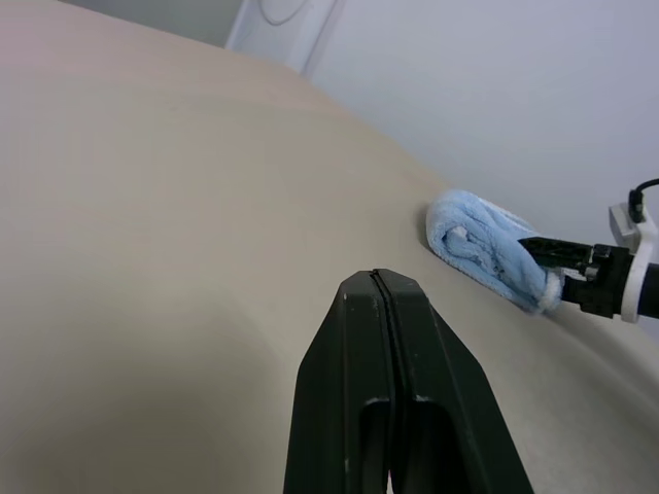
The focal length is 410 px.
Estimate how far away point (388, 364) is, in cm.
6.3
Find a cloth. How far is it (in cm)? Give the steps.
Position in the image: (472, 234)
Opposite edges: (429, 208), (561, 287)
Apparent span = √((561 - 429)² + (287 - 208)²) = 154 px
Real span ≈ 14.0 cm
Distance = focal length · real span / apparent span = 410 · 14.0 / 154 = 37.3 cm
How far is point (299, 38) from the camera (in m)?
0.88
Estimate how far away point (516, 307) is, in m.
0.39
